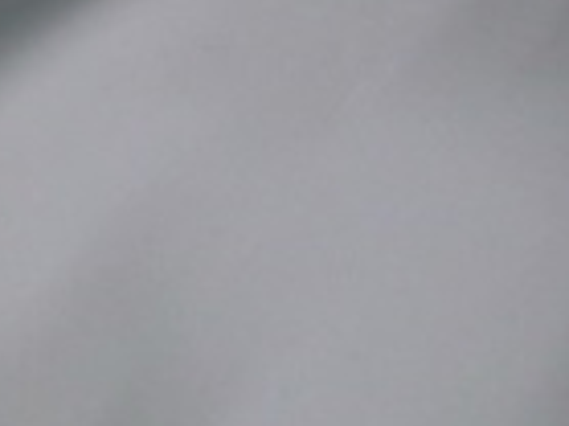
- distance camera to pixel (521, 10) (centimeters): 30.2
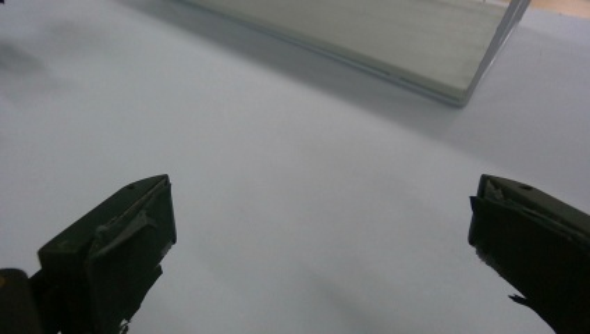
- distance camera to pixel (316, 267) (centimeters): 16.5
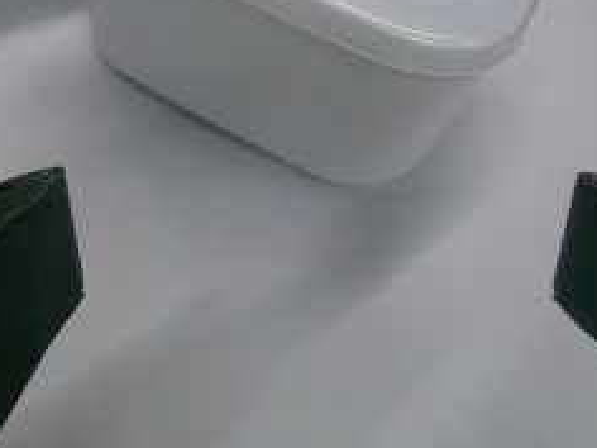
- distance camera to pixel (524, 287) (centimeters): 15.9
